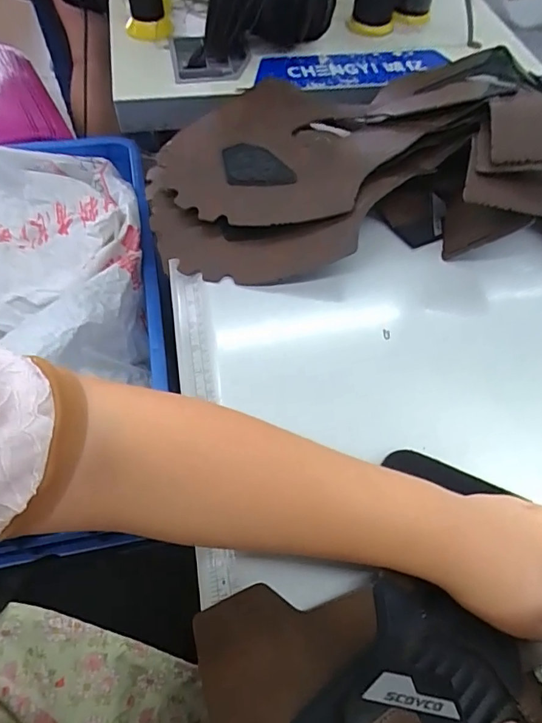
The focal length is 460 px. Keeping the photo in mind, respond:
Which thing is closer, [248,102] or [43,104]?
[248,102]

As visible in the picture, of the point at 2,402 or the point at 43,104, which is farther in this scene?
the point at 43,104

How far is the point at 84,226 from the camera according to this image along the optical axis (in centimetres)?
65.8

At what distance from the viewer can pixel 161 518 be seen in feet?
0.769

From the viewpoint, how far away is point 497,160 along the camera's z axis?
0.398 meters

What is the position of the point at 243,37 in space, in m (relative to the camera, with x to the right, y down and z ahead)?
(-0.033, -0.385, 0.602)

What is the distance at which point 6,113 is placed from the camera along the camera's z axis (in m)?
0.972

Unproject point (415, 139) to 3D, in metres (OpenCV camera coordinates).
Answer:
(0.139, -0.209, 0.465)

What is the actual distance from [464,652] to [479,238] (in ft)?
1.120

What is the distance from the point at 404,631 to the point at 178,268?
0.350 metres

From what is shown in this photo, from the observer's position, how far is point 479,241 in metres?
0.434

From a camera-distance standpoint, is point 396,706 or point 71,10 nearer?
point 396,706

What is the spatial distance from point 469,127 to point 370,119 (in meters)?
0.100

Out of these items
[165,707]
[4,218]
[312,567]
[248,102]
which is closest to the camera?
[312,567]

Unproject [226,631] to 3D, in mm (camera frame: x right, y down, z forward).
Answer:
(-27, 168, 270)

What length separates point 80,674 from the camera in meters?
0.388

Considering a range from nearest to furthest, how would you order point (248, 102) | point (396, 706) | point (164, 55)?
point (396, 706)
point (248, 102)
point (164, 55)

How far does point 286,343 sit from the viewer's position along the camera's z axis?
0.499m

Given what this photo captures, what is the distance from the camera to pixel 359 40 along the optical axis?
26.50 inches

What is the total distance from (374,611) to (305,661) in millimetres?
51

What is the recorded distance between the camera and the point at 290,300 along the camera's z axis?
1.470ft

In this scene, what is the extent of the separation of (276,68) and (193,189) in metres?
0.251

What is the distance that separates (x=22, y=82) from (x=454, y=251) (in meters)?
0.961
